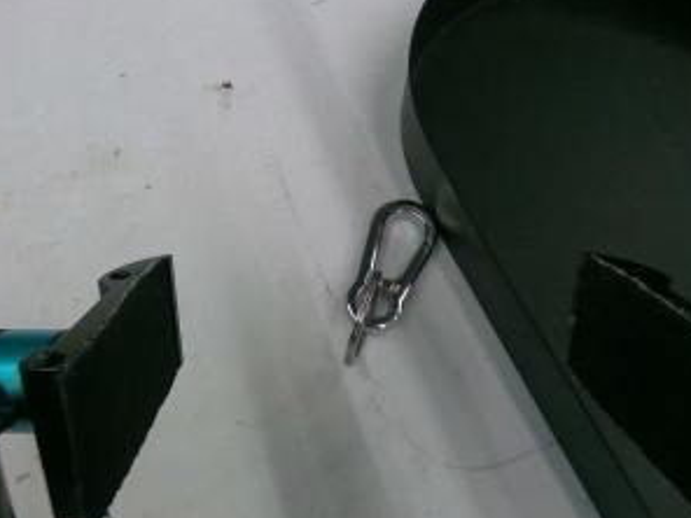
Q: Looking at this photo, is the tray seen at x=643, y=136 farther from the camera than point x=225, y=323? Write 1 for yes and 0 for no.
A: 1
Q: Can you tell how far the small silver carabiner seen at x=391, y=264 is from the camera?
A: approx. 17.4 cm
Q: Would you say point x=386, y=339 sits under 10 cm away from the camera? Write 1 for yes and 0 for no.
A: 0
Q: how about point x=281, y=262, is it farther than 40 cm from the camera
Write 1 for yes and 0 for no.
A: 0
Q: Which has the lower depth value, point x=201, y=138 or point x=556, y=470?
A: point x=556, y=470
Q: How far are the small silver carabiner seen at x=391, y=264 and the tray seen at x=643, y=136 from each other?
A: approx. 10.9 cm
